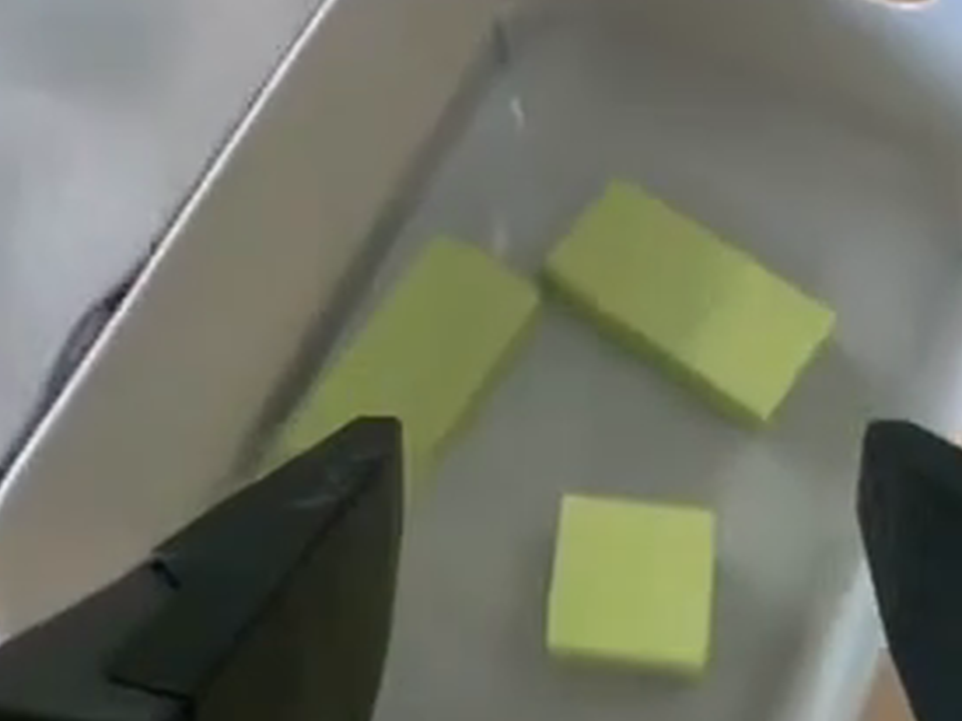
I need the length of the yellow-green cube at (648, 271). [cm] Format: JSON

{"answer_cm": 5.9}

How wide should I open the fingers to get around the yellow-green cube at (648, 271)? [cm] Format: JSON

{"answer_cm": 3.0}

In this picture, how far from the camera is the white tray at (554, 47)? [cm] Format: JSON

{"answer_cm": 28.7}

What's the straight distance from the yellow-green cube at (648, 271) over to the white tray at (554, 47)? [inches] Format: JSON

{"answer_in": 2.7}

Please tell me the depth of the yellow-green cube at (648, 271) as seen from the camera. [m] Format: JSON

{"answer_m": 0.255}

